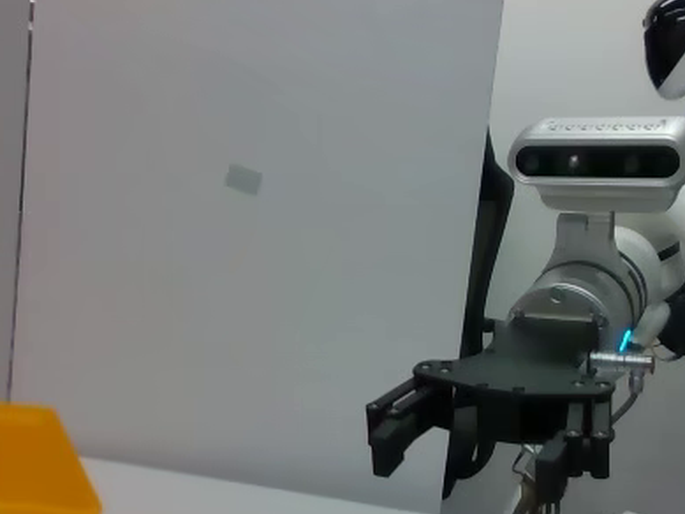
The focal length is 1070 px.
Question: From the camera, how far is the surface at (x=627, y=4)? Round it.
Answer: roughly 253 cm

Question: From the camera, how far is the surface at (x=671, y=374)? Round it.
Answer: roughly 250 cm

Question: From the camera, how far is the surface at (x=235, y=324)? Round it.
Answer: roughly 94 cm

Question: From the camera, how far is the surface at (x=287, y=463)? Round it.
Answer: roughly 95 cm

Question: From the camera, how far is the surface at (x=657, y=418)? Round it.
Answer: roughly 251 cm

